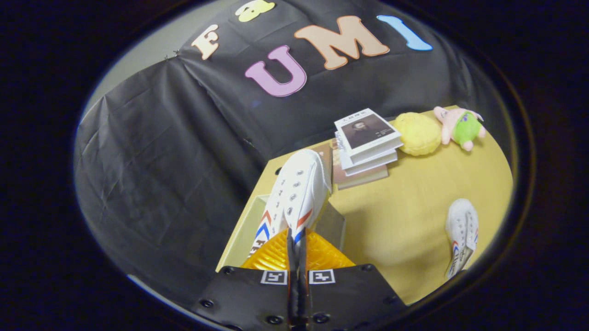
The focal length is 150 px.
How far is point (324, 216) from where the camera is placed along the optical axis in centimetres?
28.1

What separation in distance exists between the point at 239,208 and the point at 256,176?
0.265 m

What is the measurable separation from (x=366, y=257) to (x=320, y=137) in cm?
73.5

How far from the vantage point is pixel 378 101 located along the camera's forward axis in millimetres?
587

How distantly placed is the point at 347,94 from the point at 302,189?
2.235 ft

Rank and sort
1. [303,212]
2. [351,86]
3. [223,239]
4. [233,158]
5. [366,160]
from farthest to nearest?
1. [233,158]
2. [223,239]
3. [351,86]
4. [366,160]
5. [303,212]

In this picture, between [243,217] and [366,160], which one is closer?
[366,160]

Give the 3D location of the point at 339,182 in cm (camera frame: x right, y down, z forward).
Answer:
(12.9, 4.0, 45.0)

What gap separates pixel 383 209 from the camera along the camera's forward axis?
333 mm

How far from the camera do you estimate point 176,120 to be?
2.064 ft

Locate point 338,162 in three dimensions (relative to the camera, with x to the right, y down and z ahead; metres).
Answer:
(0.137, -0.033, 0.492)

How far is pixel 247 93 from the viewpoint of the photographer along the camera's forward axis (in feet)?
2.350

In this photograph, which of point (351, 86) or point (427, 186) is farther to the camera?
point (351, 86)

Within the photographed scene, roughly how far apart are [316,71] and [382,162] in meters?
0.556

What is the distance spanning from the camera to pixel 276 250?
0.331 ft

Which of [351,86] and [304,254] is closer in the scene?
[304,254]

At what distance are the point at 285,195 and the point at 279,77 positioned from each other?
0.734m

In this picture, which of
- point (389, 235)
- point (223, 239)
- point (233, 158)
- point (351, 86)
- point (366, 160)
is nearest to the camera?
point (389, 235)

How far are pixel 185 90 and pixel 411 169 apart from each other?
1289mm

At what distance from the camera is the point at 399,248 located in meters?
0.235

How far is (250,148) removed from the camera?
97.1cm

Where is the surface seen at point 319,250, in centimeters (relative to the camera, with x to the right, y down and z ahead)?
(1.6, 7.0, 10.1)

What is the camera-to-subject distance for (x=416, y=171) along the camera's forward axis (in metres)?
0.340
